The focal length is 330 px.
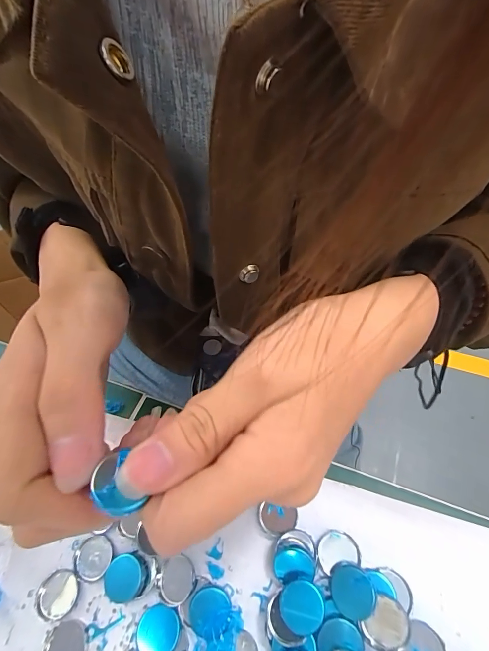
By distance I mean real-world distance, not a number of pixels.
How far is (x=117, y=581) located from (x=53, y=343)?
0.121 metres

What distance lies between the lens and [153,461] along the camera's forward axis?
0.330ft

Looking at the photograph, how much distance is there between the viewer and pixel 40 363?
0.113m

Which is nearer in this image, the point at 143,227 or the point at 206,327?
the point at 143,227

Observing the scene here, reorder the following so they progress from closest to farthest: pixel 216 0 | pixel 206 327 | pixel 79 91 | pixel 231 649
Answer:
pixel 79 91
pixel 216 0
pixel 231 649
pixel 206 327

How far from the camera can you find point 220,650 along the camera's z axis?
14.1 centimetres

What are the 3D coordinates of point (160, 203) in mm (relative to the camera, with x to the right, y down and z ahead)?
(-34, -49, 134)

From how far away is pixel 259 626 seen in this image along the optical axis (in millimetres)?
146

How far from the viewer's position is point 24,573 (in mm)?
163

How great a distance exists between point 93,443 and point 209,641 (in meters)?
0.110

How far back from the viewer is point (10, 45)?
115 millimetres

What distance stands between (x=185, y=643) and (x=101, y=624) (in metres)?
0.040

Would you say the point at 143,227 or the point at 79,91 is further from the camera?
the point at 143,227

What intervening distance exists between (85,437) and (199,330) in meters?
0.171

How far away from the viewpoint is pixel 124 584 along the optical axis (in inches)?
6.09

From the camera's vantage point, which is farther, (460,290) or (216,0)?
(460,290)

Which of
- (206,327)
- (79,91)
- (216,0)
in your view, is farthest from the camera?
(206,327)

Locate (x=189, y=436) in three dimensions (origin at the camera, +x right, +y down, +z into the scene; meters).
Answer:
(-0.017, 0.035, 0.104)

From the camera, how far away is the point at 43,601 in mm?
155

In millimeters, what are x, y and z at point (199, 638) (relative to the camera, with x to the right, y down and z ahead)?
(-19, 135, 143)

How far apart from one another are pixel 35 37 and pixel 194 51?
0.064 meters

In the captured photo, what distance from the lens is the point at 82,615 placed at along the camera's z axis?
0.152 metres

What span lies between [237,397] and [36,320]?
3.10 inches
